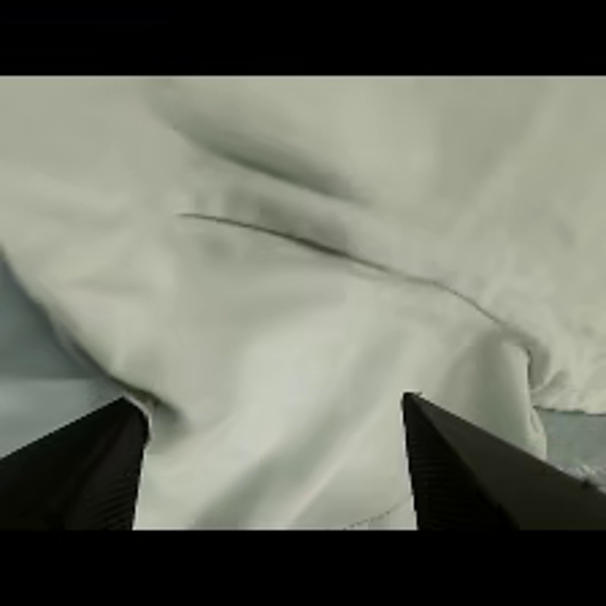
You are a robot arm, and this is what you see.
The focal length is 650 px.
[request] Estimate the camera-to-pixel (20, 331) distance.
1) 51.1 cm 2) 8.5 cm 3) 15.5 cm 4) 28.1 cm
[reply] 3
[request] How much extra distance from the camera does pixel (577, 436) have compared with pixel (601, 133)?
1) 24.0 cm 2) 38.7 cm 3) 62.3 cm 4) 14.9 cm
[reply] 4
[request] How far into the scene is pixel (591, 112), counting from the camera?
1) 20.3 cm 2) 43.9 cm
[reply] 1
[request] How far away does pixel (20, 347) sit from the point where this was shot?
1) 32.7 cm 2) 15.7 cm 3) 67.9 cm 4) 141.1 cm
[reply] 2
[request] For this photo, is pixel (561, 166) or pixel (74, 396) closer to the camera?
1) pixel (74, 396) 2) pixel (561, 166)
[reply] 1
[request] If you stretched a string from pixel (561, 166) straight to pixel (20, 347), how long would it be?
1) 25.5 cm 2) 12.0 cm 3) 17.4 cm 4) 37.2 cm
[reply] 3
